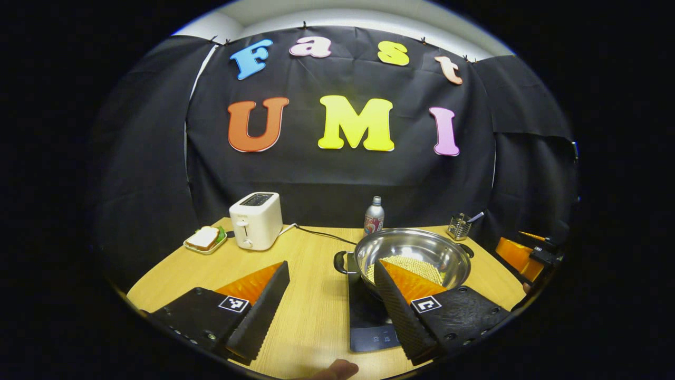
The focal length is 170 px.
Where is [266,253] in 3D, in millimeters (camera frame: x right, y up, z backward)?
(-218, -209, -461)

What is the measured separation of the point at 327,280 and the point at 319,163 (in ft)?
1.762

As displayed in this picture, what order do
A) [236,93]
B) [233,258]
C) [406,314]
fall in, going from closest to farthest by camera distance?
[406,314], [233,258], [236,93]

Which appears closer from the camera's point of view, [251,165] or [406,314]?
[406,314]

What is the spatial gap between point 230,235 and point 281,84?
2.541 feet

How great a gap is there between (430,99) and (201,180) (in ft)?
4.136

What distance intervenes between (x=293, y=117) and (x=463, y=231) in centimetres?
88.4

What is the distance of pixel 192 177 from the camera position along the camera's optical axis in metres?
0.625

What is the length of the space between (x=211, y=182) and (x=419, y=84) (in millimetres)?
1200

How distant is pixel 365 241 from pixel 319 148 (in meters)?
0.518

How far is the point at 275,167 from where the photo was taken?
28.22 inches

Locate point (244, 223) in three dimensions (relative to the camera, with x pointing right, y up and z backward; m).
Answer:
(-0.260, -0.096, -0.422)

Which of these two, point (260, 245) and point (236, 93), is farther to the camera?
point (236, 93)

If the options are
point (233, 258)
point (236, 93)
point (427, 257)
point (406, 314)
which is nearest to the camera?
point (406, 314)

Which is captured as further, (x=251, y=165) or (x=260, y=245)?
(x=251, y=165)

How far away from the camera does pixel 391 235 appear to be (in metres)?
0.379

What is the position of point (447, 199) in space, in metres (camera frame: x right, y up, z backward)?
(0.572, -0.036, -0.732)

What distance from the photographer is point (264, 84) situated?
595 mm

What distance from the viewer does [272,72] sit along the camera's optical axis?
575mm

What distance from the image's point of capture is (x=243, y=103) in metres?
0.610

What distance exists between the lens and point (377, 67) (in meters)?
0.599

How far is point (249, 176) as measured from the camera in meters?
0.711

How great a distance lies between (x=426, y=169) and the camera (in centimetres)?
71.2
